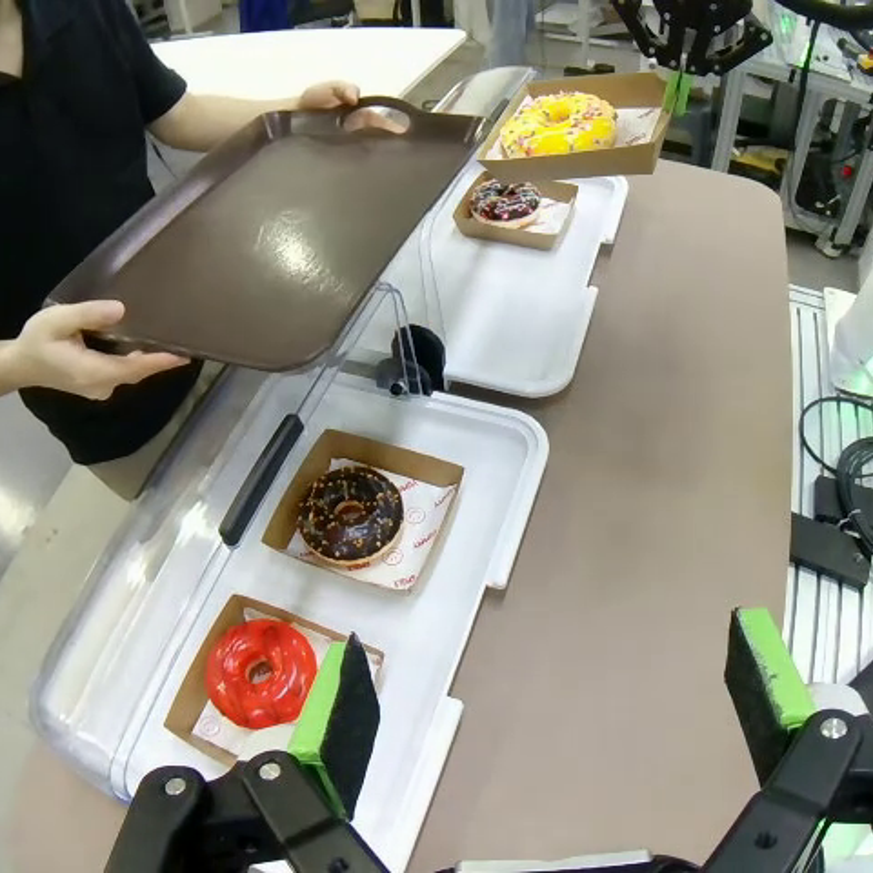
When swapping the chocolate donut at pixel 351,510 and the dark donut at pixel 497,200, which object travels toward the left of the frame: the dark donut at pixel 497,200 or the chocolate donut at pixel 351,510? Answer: the dark donut
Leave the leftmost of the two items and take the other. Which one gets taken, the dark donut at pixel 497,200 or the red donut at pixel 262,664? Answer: the dark donut
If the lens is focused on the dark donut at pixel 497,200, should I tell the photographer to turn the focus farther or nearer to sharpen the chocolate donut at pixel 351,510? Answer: nearer
